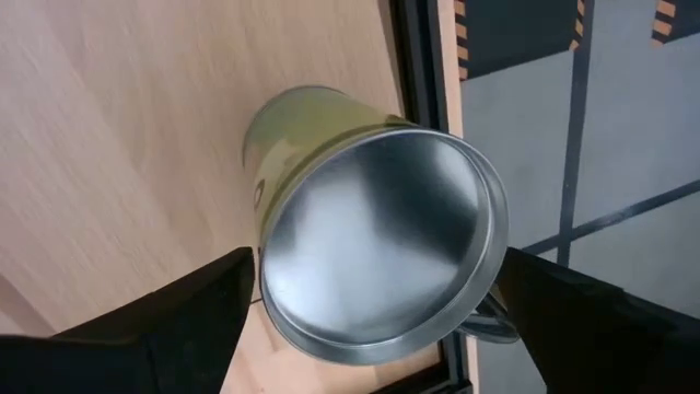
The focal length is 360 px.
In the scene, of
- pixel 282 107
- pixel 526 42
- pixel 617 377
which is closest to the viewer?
pixel 617 377

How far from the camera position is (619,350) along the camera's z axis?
0.07m

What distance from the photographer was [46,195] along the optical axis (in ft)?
0.51

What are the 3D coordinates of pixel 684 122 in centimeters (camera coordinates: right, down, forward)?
(138.7, -31.5, 145.4)

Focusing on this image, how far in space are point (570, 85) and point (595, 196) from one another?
521mm

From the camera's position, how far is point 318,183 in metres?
0.12

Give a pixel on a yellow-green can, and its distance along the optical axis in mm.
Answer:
(372, 235), 128 mm

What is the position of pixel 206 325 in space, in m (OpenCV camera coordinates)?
(-0.031, 0.028, 0.077)

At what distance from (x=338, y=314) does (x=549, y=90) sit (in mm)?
1348

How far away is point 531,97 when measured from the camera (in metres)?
1.20

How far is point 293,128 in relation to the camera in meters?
0.13

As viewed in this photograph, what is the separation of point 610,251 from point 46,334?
200.3 cm

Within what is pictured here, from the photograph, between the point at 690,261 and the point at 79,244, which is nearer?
the point at 79,244

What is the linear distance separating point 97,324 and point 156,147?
4.74 inches

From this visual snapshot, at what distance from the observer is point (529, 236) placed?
144.7 cm

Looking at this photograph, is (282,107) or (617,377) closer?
(617,377)

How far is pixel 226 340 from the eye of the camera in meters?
0.09

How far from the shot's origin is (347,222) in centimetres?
12.5
